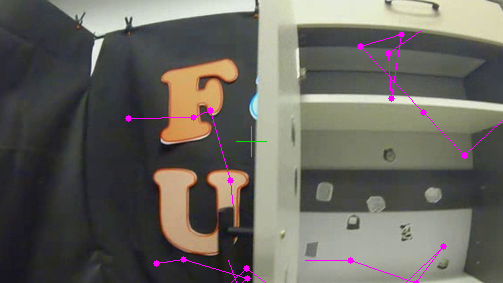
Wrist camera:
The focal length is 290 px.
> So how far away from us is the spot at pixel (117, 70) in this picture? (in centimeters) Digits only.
43.9
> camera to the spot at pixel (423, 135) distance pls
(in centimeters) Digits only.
26.8
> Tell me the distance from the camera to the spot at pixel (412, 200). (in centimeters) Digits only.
26.5
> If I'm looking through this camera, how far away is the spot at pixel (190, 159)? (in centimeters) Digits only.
39.1
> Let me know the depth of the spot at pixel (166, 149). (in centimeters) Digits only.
40.3
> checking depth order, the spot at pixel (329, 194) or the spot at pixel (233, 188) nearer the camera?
spot at pixel (329, 194)
